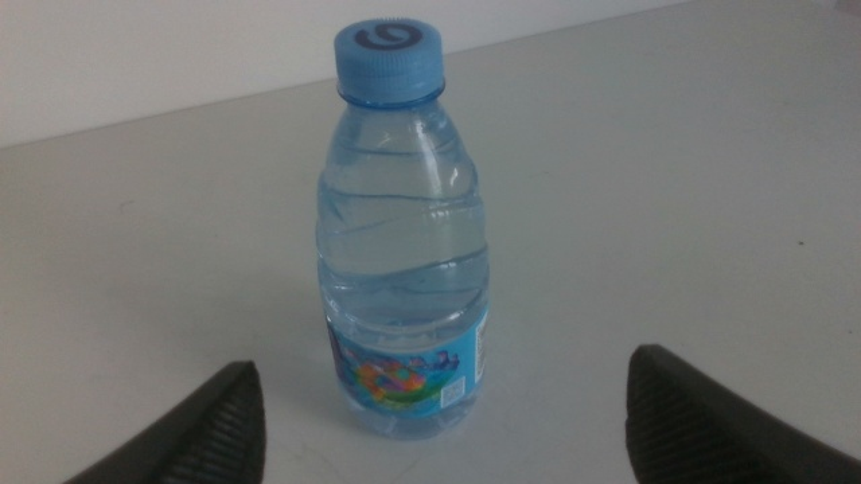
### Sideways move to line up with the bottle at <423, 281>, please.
0.006 metres left

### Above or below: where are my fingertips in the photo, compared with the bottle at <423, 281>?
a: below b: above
a

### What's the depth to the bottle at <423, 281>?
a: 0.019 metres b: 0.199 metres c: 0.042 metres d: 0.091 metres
b

